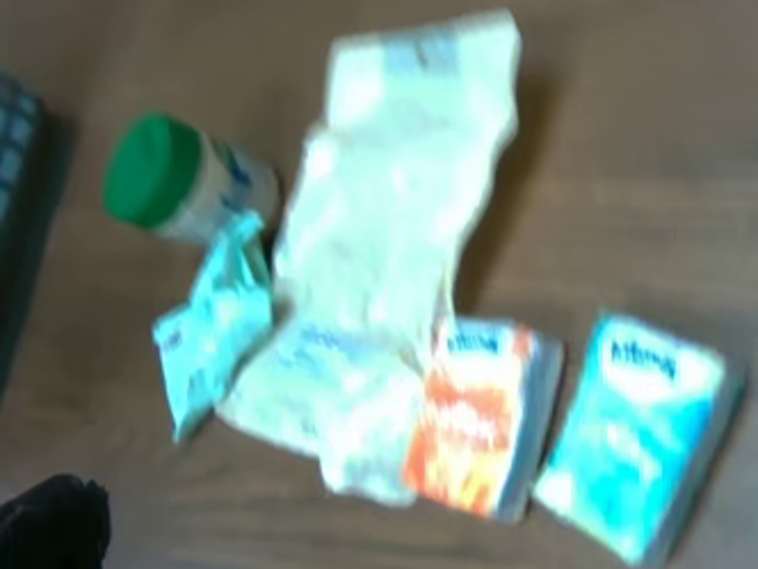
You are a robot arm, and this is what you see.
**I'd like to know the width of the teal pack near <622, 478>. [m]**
0.049 m.

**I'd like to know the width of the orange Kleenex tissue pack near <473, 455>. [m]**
0.052 m.

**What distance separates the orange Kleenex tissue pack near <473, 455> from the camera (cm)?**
29.6 cm.

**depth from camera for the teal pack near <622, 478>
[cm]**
25.2 cm.

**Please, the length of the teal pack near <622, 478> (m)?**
0.073 m.

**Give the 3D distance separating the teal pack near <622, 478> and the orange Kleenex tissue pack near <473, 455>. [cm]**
6.6 cm.

